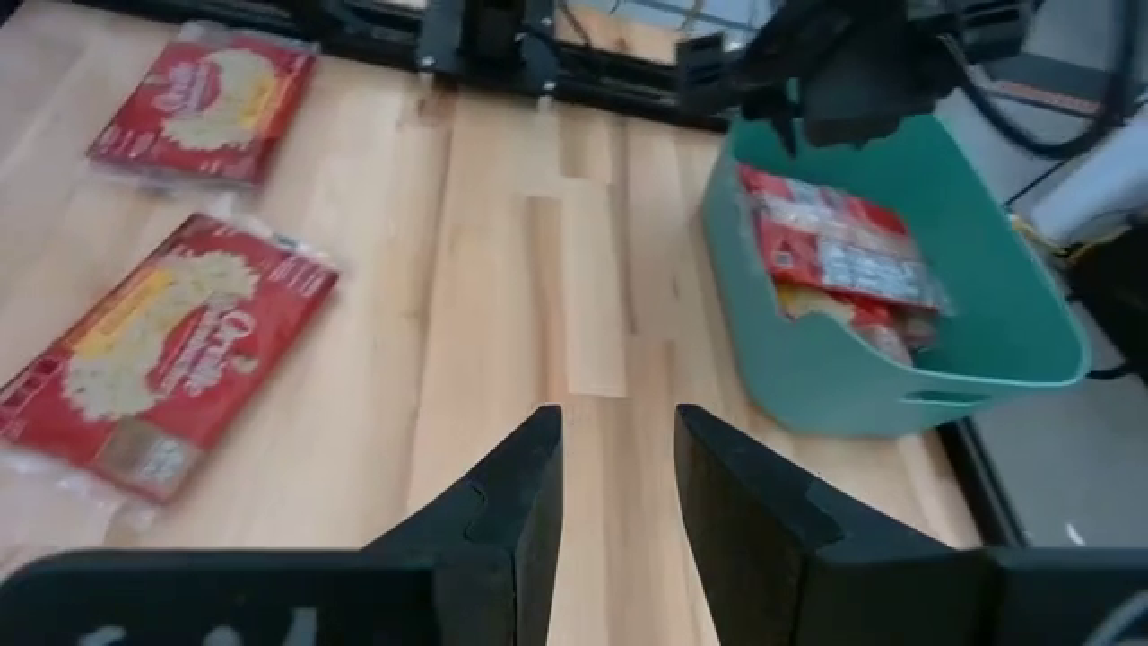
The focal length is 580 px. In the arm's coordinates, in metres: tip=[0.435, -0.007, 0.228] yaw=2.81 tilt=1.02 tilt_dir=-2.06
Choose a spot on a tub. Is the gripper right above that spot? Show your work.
Tub: at (861, 388)
Where the gripper would land: (476, 633)
Gap right in the picture ≈ 0.201 m
Gap up in the picture ≈ 0.121 m
Picture right, in the arm's axes = (cos(yaw), sin(yaw)) = (cos(2.81), sin(2.81)) = (-0.946, 0.326)
Picture up, in the arm's axes = (-sin(yaw), cos(yaw)) = (-0.326, -0.946)
Move = gap right · picture right + gap up · picture up = 0.201 · (-0.946, 0.326) + 0.121 · (-0.326, -0.946) = (-0.230, -0.049) m
New position = tip + move = (0.435, -0.007) + (-0.230, -0.049) = (0.205, -0.056) m
Distance to move = √((-0.230)² + (-0.049)²) = 0.235 m
Lined up (within 0.02 m)? 0.235 ≥ 0.02, so no
